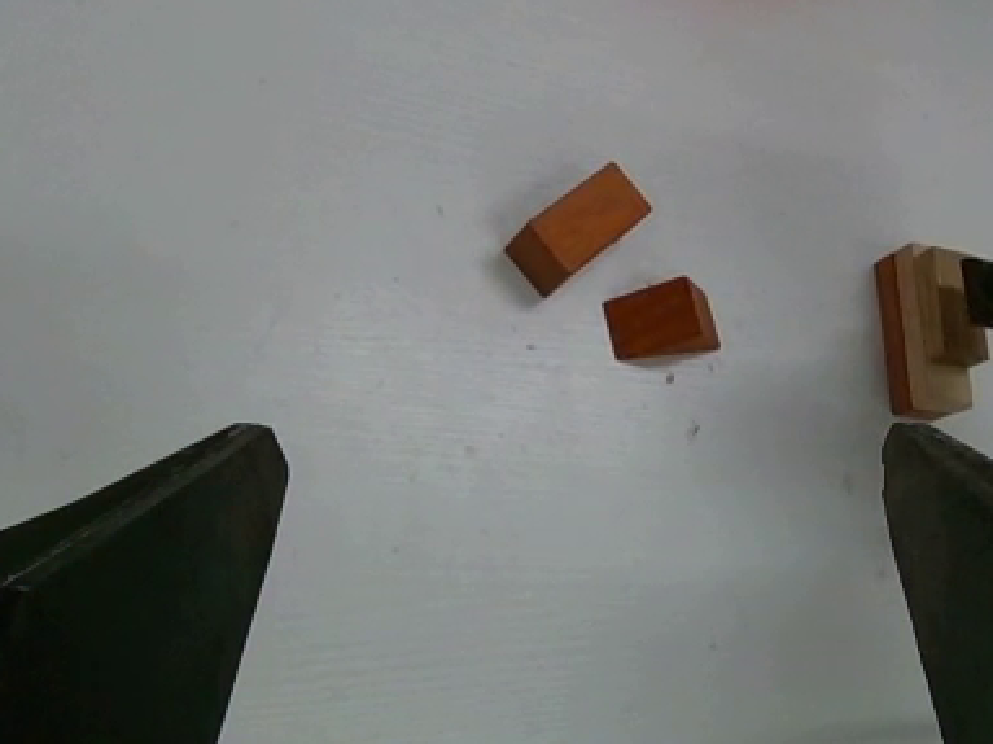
- approach-axis distance from the fingertips to the block at (x=605, y=203): 25.1 centimeters
